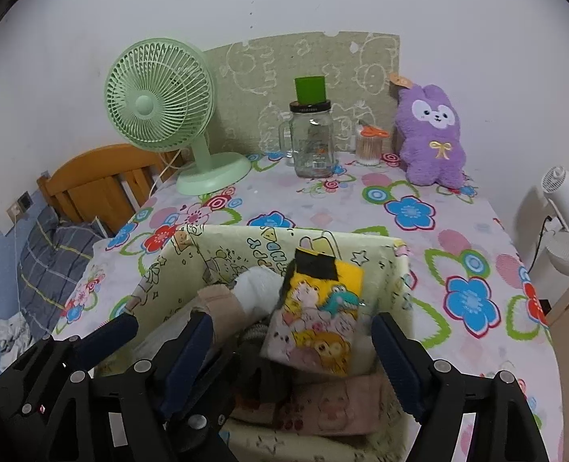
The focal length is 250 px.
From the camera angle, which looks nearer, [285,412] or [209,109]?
[285,412]

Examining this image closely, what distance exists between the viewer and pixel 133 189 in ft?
2.32

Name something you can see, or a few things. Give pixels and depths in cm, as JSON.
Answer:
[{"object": "yellow cartoon pack", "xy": [321, 317], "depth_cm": 13.7}, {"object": "beige rolled cloth", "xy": [221, 309], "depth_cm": 15.1}, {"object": "cotton swab jar", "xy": [368, 146], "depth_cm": 45.1}, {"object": "white roll", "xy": [257, 288], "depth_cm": 17.7}, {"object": "purple plush rabbit", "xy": [432, 135], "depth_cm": 36.3}, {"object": "pale yellow fabric basket", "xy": [293, 237], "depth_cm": 19.1}]

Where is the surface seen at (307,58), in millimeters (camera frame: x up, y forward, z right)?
(367, 427, 45)

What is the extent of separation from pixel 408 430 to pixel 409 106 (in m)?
0.49

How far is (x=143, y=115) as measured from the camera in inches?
12.84

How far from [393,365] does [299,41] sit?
0.56 m

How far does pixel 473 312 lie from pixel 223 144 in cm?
62.2

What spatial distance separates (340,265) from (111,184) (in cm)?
87.3

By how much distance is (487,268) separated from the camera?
0.24m

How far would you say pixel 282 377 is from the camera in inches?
5.66

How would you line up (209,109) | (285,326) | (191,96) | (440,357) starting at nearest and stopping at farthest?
1. (285,326)
2. (440,357)
3. (191,96)
4. (209,109)

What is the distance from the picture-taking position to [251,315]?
6.34 inches

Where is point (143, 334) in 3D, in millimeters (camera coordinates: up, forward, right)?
(-78, 157, -111)

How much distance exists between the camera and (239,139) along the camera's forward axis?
0.58m

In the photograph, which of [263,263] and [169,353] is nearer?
[169,353]

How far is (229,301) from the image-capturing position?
0.514 feet

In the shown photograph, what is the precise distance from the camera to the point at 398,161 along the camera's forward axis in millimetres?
482
